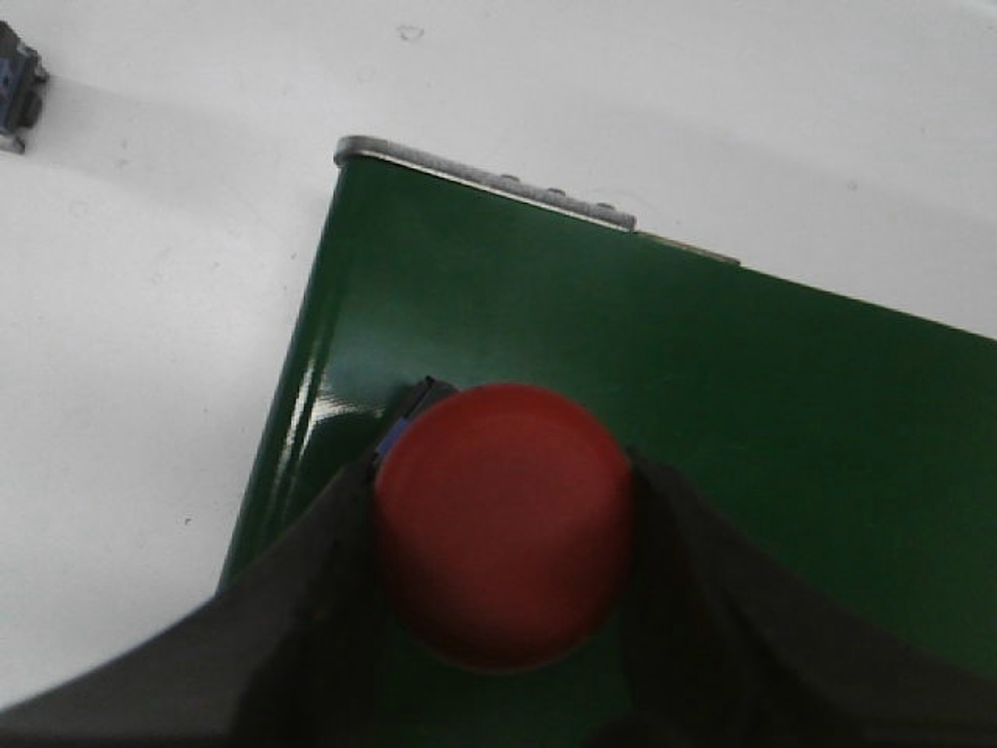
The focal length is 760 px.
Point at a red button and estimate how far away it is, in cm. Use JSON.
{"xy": [503, 490], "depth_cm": 11.1}
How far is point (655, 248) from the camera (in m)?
0.208
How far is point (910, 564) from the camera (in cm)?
21.1
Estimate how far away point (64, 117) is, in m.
0.248
